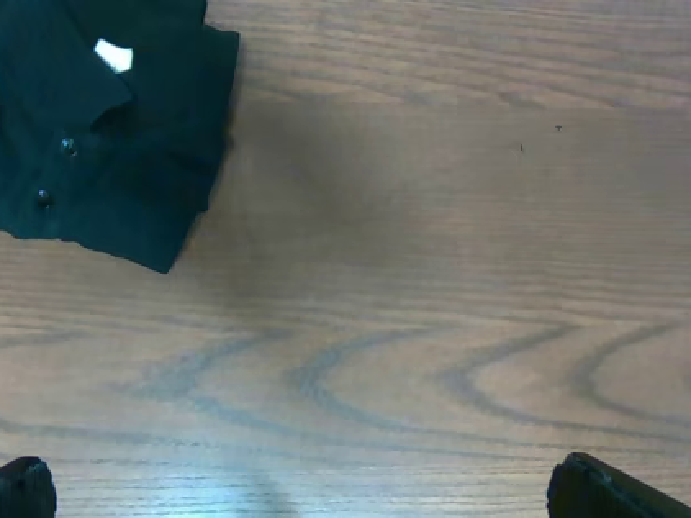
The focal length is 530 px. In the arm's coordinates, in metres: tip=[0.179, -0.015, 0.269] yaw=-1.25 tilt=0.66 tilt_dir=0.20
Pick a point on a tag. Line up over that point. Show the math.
Tag: pixel (113, 59)
Going straight down, the gripper lands at: (263, 422)
Error right in the image ≈ -0.114 m
Error up in the image ≈ 0.254 m
Image right, in the arm's axes = (cos(yaw), sin(yaw)) = (cos(-1.25), sin(-1.25)) = (0.315, -0.949)
Image up, in the arm's axes = (-sin(yaw), cos(yaw)) = (0.949, 0.315)
Move = error right * image right + error up * image up = -0.114 * (0.315, -0.949) + 0.254 * (0.949, 0.315) = (0.205, 0.188) m
Goal = tip + move = (0.179, -0.015) + (0.205, 0.188) = (0.384, 0.173) m
Length of the move = sqrt(0.205^2 + 0.188^2) = 0.278 m
Lined up to begin with (within 0.02 m)? 0.278 >= 0.02, so no
